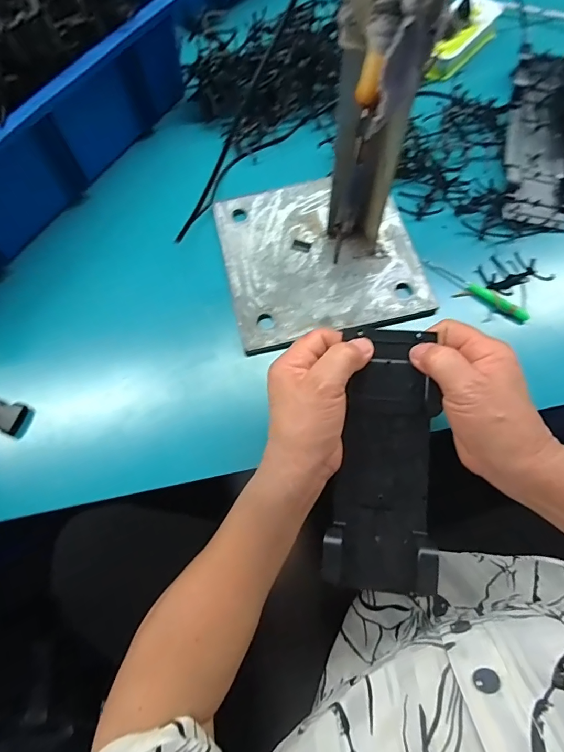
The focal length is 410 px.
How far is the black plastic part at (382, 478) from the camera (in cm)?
30.9
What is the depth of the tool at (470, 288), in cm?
41.8
